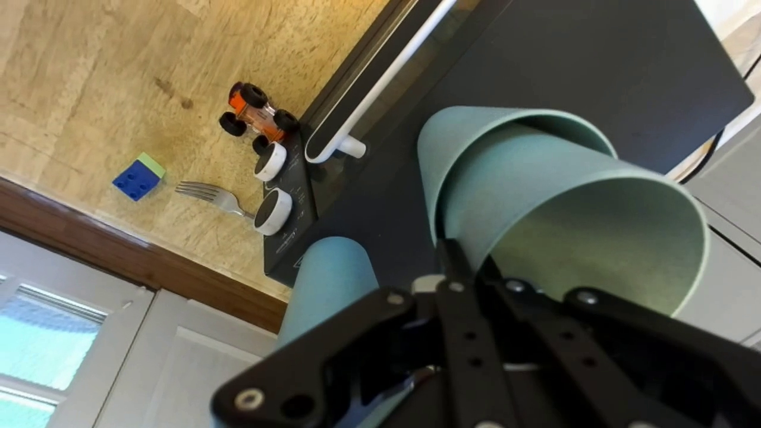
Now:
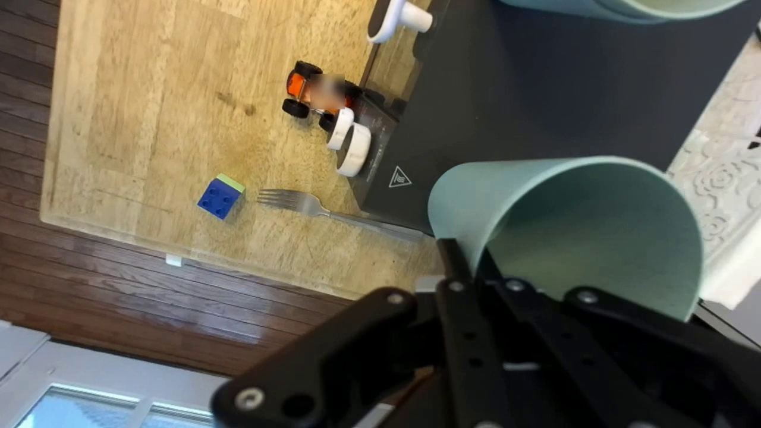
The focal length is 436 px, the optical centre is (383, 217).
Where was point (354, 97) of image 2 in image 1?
[291, 133]
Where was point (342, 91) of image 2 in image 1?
[280, 124]
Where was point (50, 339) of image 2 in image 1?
out of view
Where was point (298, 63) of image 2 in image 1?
[245, 84]
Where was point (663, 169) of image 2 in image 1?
hidden
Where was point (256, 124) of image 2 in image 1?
[190, 118]
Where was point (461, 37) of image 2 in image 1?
[384, 176]
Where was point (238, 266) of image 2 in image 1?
[142, 235]
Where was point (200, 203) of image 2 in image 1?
[115, 183]
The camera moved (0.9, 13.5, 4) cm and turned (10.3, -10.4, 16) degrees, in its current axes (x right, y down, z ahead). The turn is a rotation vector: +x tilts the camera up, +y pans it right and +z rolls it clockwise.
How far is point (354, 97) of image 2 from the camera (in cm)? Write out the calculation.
Match in image 1: (291, 133)
Lens distortion: small
Without the rotation = (291, 133) rotated by (-10.3, 10.4, -16) degrees = (363, 229)
Shift in y = 229 − 97 = 132 px
Pixels from centre = 229 − 217 = 12 px
Depth = (focal length × move down − pixels from centre × move ahead) ÷ shift = (436 × 13.5 − 12 × 4) ÷ 132 = (5886 − 48) ÷ 132 = 5838 ÷ 132 = 44.2 cm
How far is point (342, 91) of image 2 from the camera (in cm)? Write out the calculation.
Match in image 1: (280, 124)
Lens distortion: small
Without the rotation = (280, 124) rotated by (-10.3, 10.4, -16) degrees = (351, 224)
Shift in y = 224 − 91 = 133 px
Pixels from centre = 224 − 217 = 7 px
Depth = (focal length × move down − pixels from centre × move ahead) ÷ shift = (436 × 13.5 − 7 × 4) ÷ 133 = (5886 − 28) ÷ 133 = 5858 ÷ 133 = 44.0 cm
